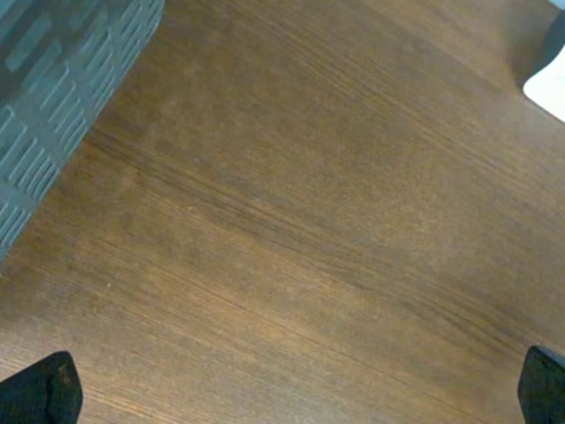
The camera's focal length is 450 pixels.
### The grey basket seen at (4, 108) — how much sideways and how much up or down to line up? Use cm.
Left: 12.4 cm, then up: 3.1 cm.

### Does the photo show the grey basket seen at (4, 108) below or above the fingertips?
Above.

